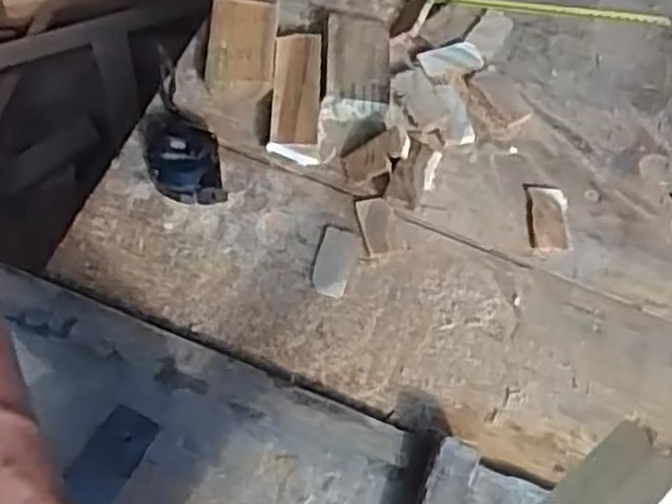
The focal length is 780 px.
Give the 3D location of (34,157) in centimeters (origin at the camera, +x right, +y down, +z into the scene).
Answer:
(-54.9, -17.3, 142.9)

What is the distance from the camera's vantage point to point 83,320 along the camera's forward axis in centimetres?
59.1

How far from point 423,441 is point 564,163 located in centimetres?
30.1

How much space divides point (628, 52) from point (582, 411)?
397mm

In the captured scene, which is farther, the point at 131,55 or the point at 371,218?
the point at 131,55

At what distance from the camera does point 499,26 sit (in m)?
0.786

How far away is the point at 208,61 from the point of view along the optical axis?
701 mm

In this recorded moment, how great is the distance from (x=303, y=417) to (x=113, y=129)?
985mm

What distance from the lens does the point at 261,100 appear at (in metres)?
0.697

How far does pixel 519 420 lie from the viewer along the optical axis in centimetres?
61.4

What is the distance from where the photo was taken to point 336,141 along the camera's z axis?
28.21 inches

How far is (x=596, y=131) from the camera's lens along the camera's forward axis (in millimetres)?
746

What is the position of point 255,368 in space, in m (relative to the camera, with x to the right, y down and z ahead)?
(-0.061, 0.088, 0.592)

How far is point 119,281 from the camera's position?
2.049 ft

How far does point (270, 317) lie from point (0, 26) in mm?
1024

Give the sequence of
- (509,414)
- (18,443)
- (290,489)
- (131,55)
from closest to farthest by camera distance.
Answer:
(18,443)
(290,489)
(509,414)
(131,55)

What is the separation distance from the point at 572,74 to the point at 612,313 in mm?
257

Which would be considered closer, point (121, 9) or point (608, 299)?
point (608, 299)

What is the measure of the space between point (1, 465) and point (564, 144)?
57.0cm

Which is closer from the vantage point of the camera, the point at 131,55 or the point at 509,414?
the point at 509,414

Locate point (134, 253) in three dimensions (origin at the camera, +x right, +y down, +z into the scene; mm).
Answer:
(-164, 1, 636)

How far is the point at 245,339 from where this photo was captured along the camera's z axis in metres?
0.616

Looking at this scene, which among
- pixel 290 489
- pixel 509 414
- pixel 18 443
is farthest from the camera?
pixel 509 414
